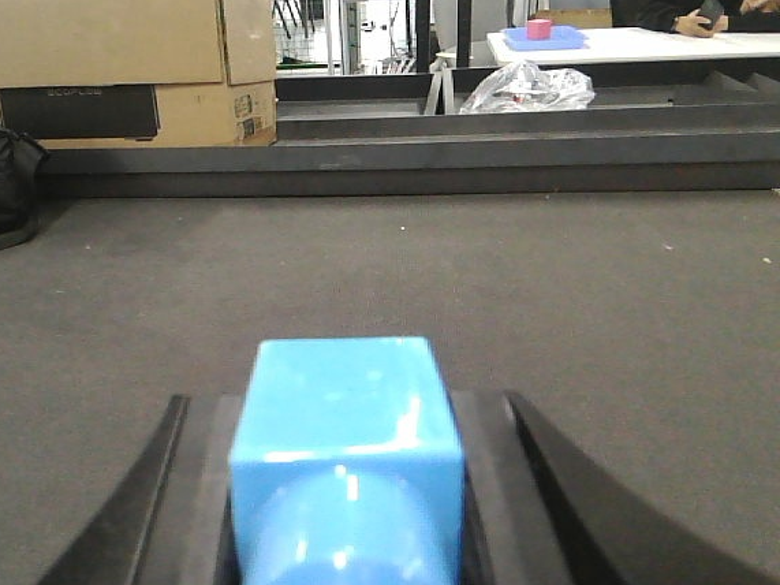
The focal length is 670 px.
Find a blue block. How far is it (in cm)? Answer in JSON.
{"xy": [347, 458], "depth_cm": 8.5}
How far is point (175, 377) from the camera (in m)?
0.591
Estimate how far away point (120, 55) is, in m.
0.930
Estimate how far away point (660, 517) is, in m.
0.080
